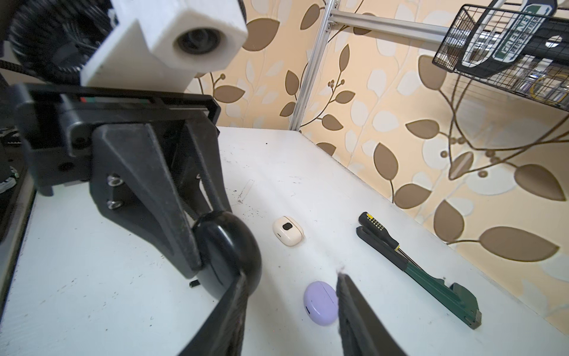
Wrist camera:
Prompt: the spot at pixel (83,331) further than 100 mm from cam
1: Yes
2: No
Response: 1: Yes

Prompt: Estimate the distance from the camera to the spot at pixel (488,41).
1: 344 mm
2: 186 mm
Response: 1: 344 mm

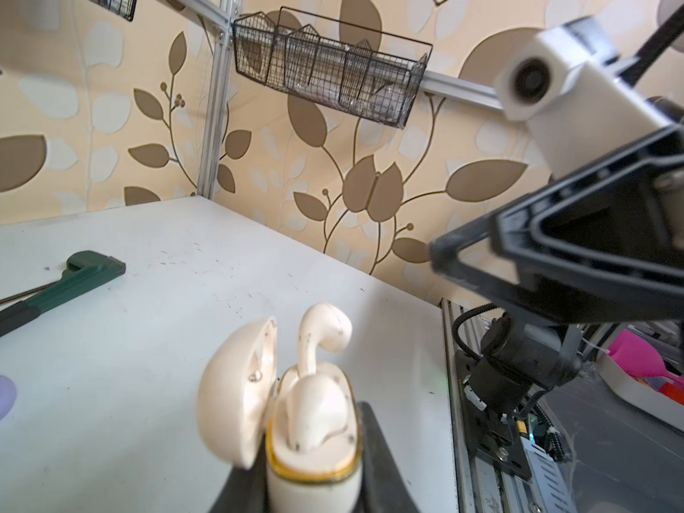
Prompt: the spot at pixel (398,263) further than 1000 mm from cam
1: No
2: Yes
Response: 1: No

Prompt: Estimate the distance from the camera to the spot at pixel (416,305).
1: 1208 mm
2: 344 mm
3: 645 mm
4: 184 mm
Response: 3: 645 mm

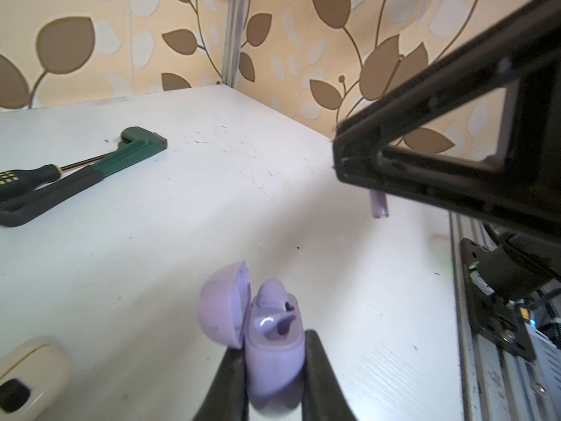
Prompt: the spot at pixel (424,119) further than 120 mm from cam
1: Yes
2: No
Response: 2: No

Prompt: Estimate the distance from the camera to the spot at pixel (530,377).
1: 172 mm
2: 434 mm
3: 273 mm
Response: 3: 273 mm

